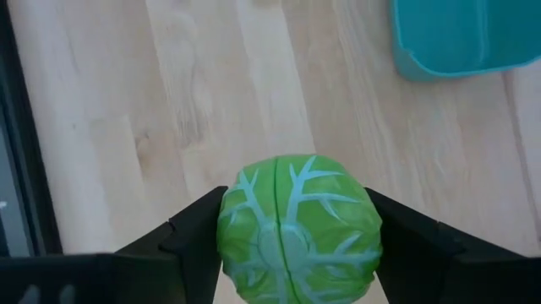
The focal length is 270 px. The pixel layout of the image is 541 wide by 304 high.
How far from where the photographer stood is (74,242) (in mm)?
301

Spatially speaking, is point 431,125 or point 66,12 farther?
point 66,12

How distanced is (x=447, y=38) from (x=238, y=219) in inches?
10.94

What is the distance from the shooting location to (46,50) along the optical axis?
0.974 ft

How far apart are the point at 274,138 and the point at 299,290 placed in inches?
8.36

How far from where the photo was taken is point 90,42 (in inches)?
11.47

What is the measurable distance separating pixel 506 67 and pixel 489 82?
5.8cm

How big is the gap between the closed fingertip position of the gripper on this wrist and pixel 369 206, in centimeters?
3.6

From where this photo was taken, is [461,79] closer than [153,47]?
Yes

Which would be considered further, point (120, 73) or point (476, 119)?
point (120, 73)

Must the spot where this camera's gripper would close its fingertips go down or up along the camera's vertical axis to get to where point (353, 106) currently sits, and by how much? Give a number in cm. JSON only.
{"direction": "up", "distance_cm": 6.6}

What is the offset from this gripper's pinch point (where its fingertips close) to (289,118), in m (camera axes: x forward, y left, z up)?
(0.163, -0.007, 0.055)

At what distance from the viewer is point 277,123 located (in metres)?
0.274

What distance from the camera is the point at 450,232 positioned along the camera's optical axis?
2.74 inches

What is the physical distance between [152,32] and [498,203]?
1.250 ft

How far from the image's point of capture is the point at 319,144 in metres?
0.270

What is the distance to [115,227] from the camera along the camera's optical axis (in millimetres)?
295

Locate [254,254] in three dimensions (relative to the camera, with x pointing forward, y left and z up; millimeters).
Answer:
(71, 5, -26)

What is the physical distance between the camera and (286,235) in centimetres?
6.8

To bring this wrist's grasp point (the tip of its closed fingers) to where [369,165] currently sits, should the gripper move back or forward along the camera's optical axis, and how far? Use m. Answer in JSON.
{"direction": "forward", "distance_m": 0.156}

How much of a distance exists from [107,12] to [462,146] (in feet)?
1.261

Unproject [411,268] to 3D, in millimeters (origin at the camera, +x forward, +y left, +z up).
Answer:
(74, -38, -31)

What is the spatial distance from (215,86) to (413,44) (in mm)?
196

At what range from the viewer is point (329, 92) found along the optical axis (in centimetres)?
26.7

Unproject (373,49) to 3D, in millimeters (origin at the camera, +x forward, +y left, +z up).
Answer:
(261, -96, 101)
